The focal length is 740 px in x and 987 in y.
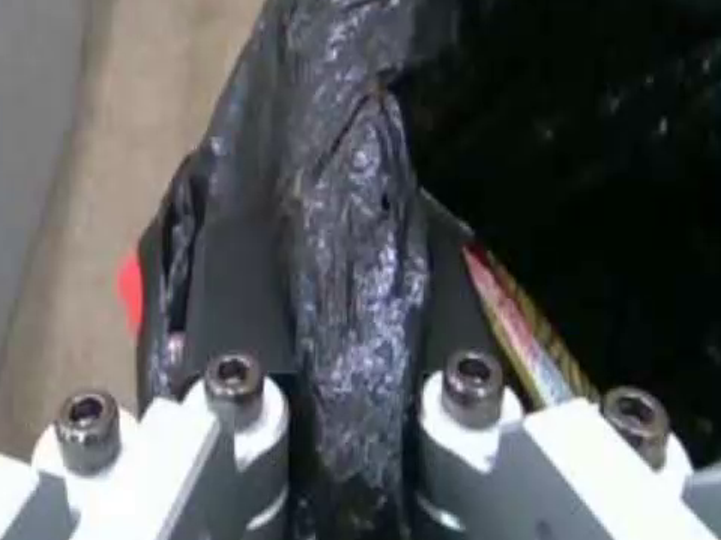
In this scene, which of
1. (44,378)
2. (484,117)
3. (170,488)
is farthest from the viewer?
(44,378)

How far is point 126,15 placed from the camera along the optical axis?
78.6 cm

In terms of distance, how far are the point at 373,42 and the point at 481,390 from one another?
0.158 feet

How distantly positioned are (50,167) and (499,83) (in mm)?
607

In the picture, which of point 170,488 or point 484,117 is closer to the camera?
point 170,488

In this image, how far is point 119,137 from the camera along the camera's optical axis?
71.0cm

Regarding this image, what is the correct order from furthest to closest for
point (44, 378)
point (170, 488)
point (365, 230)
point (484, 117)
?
point (44, 378) → point (484, 117) → point (365, 230) → point (170, 488)

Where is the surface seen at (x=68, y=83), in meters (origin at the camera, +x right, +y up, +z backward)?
(-0.301, 0.144, -0.718)

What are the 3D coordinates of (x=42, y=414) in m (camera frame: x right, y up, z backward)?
(-0.266, -0.092, -0.592)

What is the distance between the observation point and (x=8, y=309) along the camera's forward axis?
0.620 metres

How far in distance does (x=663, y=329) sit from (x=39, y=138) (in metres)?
0.594

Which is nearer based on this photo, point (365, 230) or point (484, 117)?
point (365, 230)

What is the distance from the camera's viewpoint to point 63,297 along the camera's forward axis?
637 mm

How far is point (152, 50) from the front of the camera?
757mm

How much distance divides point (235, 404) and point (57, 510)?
0.080 ft

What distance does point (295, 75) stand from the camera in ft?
0.398

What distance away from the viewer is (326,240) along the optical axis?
10.7 centimetres

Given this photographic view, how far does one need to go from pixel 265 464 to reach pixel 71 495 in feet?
0.082

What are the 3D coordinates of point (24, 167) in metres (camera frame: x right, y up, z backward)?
(-0.308, 0.070, -0.637)

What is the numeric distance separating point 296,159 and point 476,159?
3.44 inches

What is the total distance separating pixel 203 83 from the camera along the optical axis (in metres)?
0.727

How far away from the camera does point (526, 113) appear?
0.192 metres
